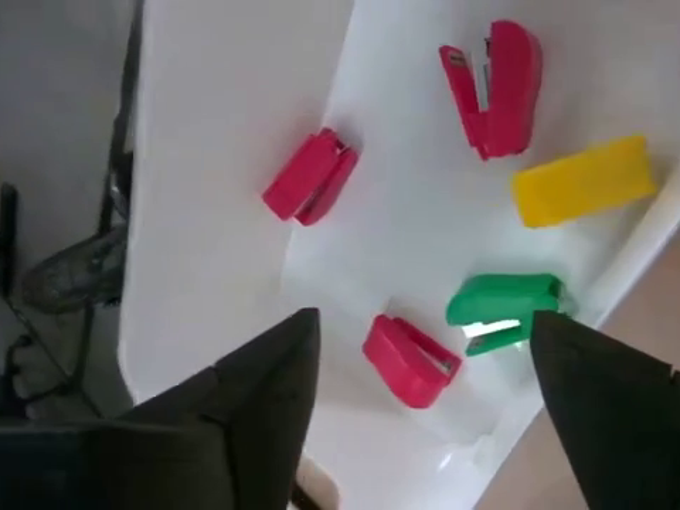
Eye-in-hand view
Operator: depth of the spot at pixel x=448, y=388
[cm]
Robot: ~19.7 cm
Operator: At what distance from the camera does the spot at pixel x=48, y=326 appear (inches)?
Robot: ~106.0 in
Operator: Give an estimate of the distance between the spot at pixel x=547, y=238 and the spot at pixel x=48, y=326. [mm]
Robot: ~3068 mm
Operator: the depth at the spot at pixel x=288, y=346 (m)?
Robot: ~0.085 m
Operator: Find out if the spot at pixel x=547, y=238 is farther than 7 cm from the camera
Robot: yes
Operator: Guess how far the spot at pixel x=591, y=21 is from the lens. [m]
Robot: ~0.131 m
